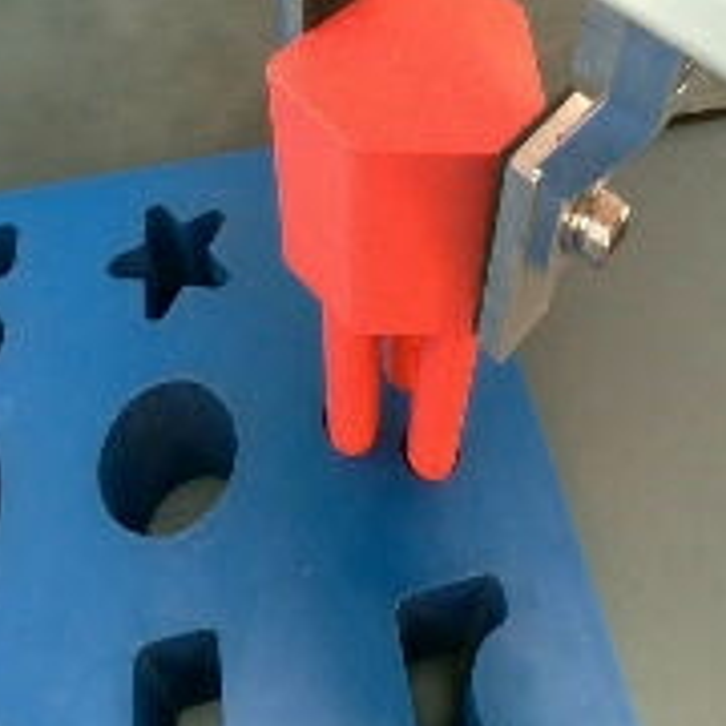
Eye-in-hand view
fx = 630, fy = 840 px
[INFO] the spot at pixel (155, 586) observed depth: 182 mm.
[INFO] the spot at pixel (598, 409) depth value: 268 mm.
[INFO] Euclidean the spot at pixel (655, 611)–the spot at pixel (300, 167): 183 mm.
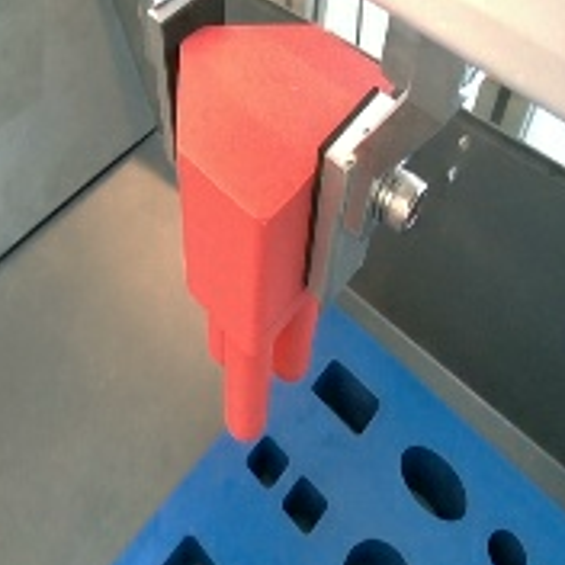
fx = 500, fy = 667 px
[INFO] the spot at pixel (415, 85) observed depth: 98 mm.
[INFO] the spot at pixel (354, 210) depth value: 112 mm.
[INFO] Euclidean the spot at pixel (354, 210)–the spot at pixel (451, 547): 260 mm.
